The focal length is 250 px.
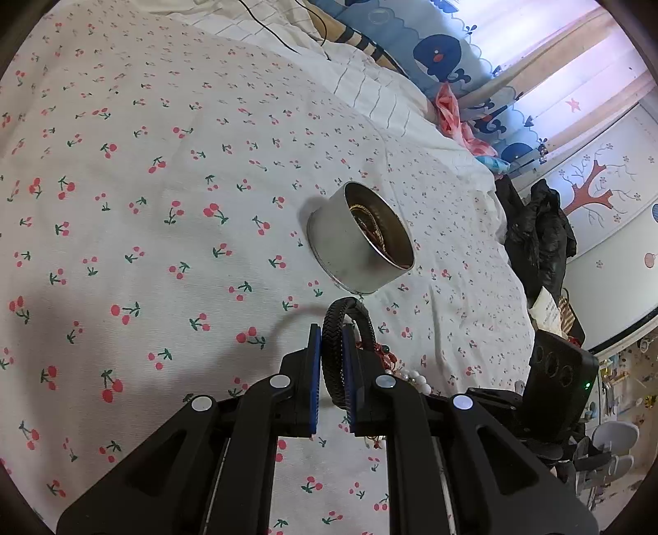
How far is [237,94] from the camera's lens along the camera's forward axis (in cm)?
22.9

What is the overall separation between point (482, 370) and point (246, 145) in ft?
1.310

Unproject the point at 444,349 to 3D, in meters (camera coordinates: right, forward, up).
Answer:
(0.136, 0.262, -0.094)

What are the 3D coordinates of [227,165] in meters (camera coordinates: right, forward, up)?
(-0.080, 0.181, 0.082)

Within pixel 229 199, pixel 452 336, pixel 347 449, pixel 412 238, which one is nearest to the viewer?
pixel 347 449

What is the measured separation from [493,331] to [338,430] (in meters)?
0.414

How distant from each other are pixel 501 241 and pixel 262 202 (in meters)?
0.925

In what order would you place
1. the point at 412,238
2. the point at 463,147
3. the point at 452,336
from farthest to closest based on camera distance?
the point at 463,147 → the point at 412,238 → the point at 452,336

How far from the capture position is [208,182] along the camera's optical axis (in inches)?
6.40

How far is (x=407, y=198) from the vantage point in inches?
14.96

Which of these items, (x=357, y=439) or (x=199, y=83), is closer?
(x=357, y=439)

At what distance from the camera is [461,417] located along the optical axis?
0.059 m

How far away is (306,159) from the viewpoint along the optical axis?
0.867 ft

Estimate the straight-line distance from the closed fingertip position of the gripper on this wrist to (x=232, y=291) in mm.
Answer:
63

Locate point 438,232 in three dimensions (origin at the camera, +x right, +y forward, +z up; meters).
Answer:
(0.190, 0.401, 0.061)

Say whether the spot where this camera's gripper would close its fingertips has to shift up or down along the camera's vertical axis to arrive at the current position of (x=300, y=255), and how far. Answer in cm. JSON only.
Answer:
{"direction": "up", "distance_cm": 4.5}

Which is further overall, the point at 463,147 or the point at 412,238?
the point at 463,147

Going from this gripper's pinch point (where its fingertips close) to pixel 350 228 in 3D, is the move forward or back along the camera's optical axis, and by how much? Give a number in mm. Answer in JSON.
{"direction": "forward", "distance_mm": 56}

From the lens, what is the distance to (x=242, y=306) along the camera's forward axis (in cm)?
14.7

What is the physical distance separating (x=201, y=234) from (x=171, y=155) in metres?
0.071

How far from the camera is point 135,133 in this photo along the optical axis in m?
0.130

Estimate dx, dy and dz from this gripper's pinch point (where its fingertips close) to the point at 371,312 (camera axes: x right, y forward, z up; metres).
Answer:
(0.040, 0.091, -0.005)

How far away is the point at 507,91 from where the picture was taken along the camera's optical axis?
0.651 metres

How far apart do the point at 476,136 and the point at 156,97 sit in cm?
135.5

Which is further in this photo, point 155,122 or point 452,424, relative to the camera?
point 155,122

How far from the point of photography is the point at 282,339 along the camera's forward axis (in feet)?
0.507
